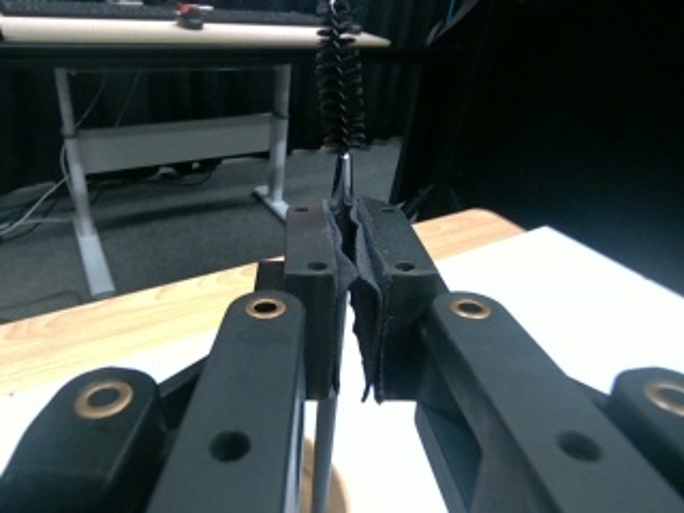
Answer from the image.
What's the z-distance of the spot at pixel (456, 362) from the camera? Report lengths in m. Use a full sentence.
Along the camera's viewing axis, the spot at pixel (456, 362) is 0.068 m out.
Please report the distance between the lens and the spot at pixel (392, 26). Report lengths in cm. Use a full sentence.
Looking through the camera, the spot at pixel (392, 26) is about 234.1 cm away.
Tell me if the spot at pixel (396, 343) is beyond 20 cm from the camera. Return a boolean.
False
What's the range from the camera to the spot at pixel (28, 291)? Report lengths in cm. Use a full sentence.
Measured from the camera, the spot at pixel (28, 291) is 132.5 cm away.
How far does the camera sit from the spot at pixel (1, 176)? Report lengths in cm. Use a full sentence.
From the lens, the spot at pixel (1, 176) is about 167.4 cm away.
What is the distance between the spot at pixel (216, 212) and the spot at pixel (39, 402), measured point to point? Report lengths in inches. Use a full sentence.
The distance of the spot at pixel (216, 212) from the spot at pixel (39, 402) is about 64.1 in.
